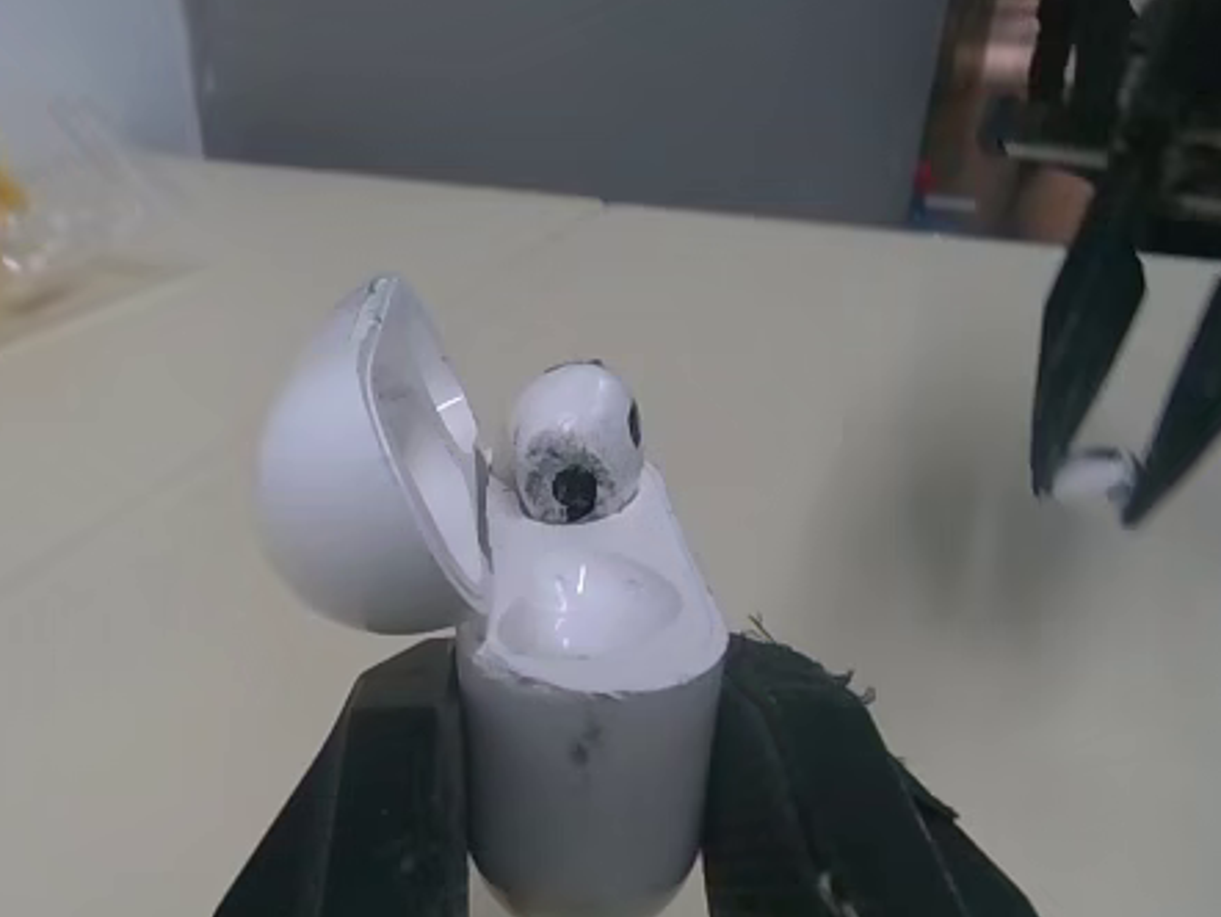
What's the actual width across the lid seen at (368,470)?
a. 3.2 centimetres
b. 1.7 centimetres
b
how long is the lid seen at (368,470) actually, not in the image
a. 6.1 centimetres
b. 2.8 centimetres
b
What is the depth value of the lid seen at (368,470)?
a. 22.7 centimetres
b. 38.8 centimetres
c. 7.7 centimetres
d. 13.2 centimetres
c
